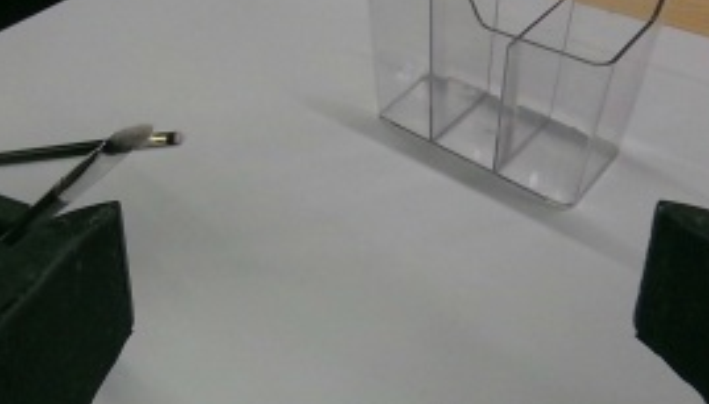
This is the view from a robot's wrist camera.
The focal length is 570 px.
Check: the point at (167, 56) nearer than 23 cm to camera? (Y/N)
N
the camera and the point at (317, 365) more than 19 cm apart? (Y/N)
Y
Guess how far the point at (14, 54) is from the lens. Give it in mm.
about 441 mm
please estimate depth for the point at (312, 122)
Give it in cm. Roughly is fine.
about 35 cm
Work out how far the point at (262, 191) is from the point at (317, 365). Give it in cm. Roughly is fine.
about 11 cm
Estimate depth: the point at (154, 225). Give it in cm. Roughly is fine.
about 31 cm
